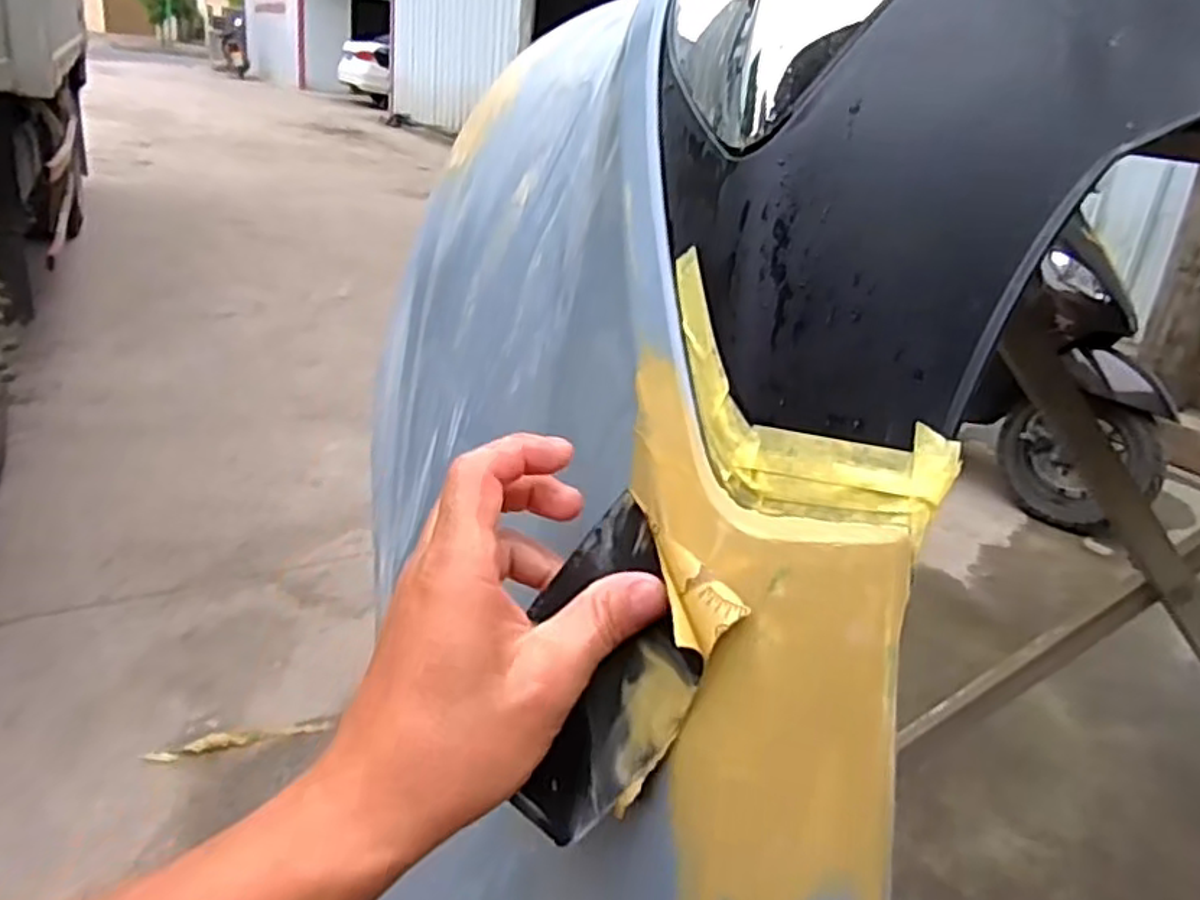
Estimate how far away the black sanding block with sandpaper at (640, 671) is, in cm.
29.5
